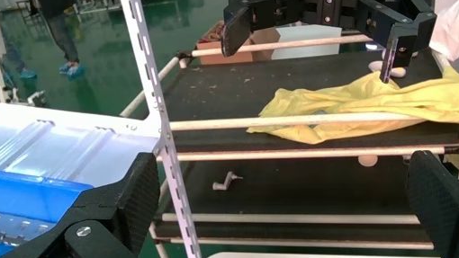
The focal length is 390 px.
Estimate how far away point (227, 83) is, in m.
1.590
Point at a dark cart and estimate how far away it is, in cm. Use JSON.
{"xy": [309, 184], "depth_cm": 155.2}
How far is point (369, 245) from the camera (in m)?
1.330
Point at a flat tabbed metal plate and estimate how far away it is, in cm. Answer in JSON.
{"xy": [2, 227], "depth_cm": 46.5}
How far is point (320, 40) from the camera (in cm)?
178.4
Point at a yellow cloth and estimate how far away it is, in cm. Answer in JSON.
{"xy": [390, 98], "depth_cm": 113.5}
